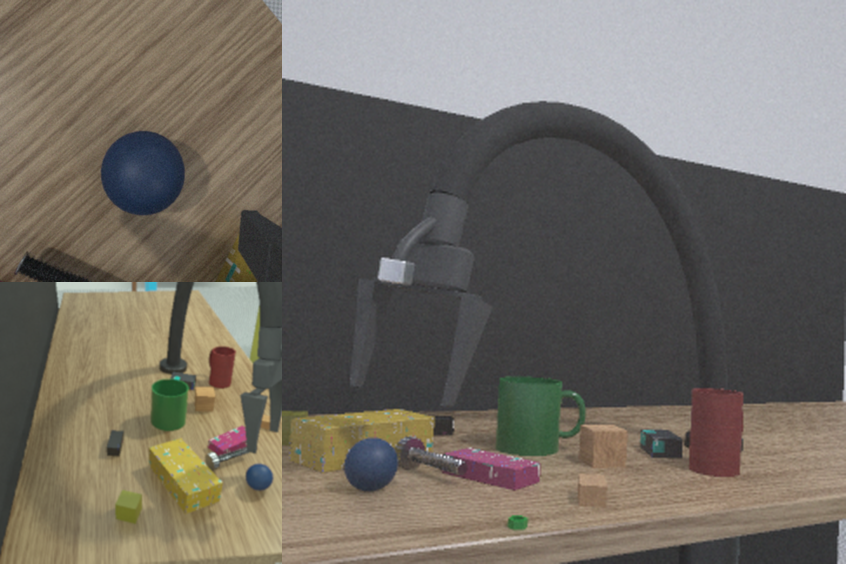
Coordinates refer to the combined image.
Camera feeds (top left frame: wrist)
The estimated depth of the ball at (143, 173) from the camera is 6.4 in.
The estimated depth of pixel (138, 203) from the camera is 6.6 in.
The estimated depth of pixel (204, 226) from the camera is 8.8 in.
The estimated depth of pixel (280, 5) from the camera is 46.5 in.
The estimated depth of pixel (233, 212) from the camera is 8.9 in.
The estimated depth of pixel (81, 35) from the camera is 8.4 in.
